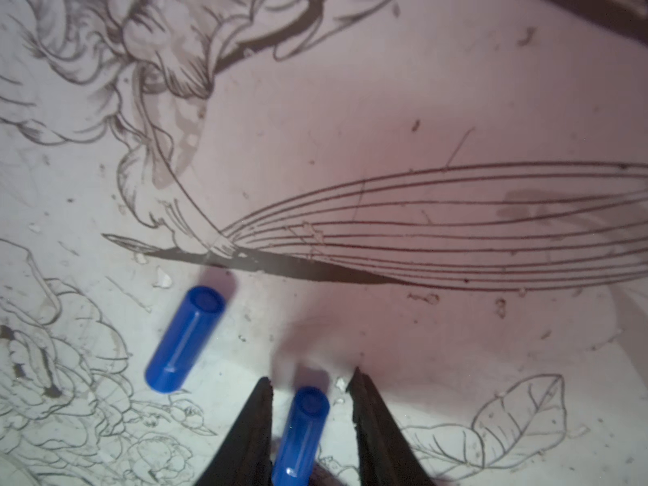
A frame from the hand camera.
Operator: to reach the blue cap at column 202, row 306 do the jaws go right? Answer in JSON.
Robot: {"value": false}
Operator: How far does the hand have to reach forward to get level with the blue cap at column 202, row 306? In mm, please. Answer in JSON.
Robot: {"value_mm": 7}
